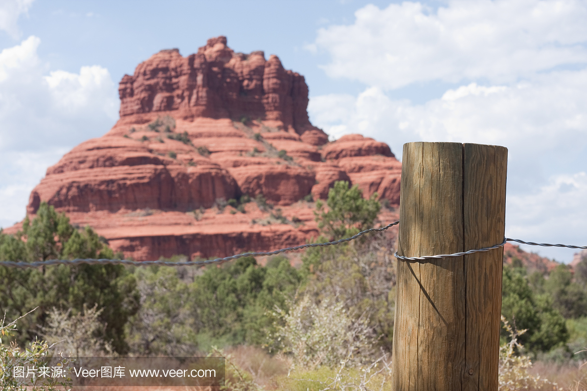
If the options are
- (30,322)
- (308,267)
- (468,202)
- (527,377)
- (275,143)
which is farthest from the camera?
(275,143)

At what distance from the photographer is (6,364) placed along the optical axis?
2.97 metres

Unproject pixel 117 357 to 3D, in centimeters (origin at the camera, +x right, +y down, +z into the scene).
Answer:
(-376, 346, 930)

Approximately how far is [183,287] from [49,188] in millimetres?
52647

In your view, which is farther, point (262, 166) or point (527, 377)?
point (262, 166)

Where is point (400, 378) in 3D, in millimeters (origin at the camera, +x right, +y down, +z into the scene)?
(434, 742, 1766)

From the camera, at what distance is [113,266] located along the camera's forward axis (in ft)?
41.8

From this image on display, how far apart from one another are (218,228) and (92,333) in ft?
160

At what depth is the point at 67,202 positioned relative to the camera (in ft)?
203

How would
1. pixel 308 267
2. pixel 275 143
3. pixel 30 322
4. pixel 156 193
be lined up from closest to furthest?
pixel 30 322 < pixel 308 267 < pixel 156 193 < pixel 275 143

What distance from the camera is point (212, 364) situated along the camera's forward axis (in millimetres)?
6562

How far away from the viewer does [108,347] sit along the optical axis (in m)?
9.42

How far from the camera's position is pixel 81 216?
59750 millimetres

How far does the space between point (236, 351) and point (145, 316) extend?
773cm

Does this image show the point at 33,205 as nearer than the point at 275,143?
Yes

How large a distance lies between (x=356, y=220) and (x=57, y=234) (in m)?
9.91

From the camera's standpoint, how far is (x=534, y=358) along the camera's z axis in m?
16.0

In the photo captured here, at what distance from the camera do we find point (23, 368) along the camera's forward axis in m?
3.10

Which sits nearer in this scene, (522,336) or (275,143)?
(522,336)

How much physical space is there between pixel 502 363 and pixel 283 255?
39.5m

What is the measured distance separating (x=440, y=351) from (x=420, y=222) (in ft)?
1.64

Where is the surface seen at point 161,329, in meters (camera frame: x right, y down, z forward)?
(-4.99, 5.06, 16.39)

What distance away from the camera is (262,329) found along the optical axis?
15.9 metres
